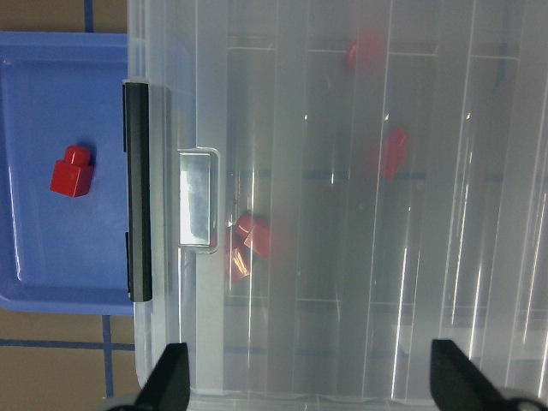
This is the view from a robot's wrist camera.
<question>Is the distance from the camera to the surface at (80, 372) smaller than the distance from the camera to the surface at (170, 358)? True or false?</question>
<answer>false</answer>
<question>What distance separates the surface at (116, 192) from the camera, in centimetres?</question>
<answer>48.9 cm</answer>
<question>What distance is the surface at (55, 74) from the camera at, in centimetres?</question>
<answer>46.6 cm</answer>
<question>What distance separates the surface at (6, 215) from the camera, in centimetres?</question>
<answer>49.1 cm</answer>
<question>Please report the distance between the lens and the surface at (42, 208). (in centimetres)</question>
<answer>49.5 cm</answer>
<question>how far away is the surface at (86, 33) from the camera in this shot
(in centimetres)</question>
<answer>43.7 cm</answer>
<question>Please compute the straight-line distance between the surface at (86, 33) and the surface at (42, 208). (in centimetres)</question>
<answer>21.8 cm</answer>
